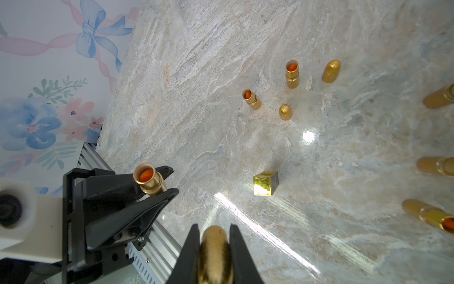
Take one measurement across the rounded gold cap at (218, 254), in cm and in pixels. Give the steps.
Physical size ≈ 1.4 cm
Edges: (199, 254), (230, 254)
Apparent size = 230 − 199 = 31 px
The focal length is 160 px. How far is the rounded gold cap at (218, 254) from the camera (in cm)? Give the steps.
Distance = focal length × physical size / apparent size = 160 × 1.4 / 31 = 7.2 cm
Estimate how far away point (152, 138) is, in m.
0.41
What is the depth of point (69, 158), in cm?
54.7
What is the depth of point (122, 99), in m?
0.48
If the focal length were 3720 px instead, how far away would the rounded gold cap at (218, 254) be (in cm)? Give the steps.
Distance = focal length × physical size / apparent size = 3720 × 1.4 / 31 = 168.0 cm
